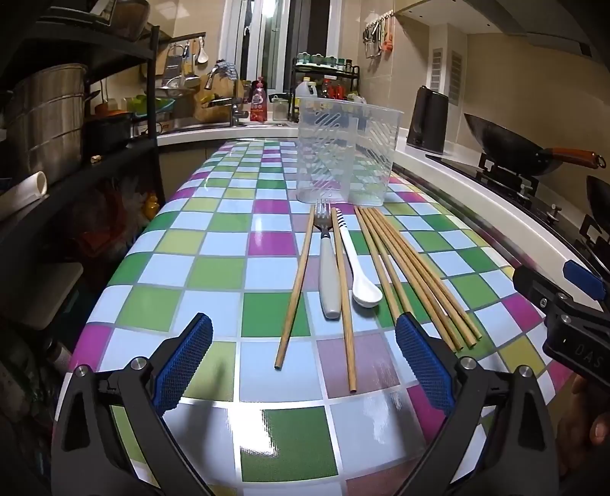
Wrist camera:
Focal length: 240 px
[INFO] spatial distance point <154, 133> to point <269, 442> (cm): 100
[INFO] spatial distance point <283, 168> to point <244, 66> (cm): 125
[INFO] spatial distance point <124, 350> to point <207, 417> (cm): 8
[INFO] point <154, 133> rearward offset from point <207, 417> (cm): 61
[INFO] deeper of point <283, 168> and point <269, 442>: point <283, 168>
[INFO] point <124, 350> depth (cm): 11
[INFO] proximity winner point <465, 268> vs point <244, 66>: point <465, 268>
